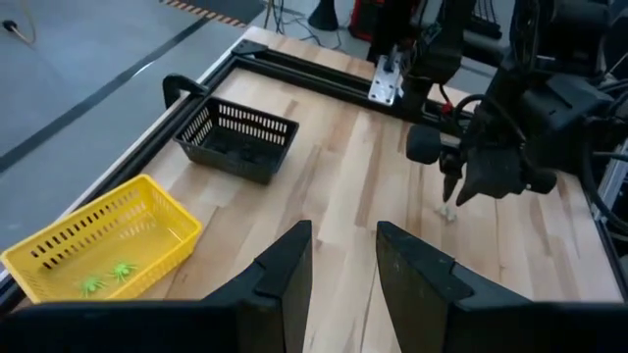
alignment move for the green spider at column 123, row 269? -> 23.4 centimeters left and 16.6 centimeters down
Is the yellow bin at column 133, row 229 on the left or right of the gripper as seen in the photo? -> left
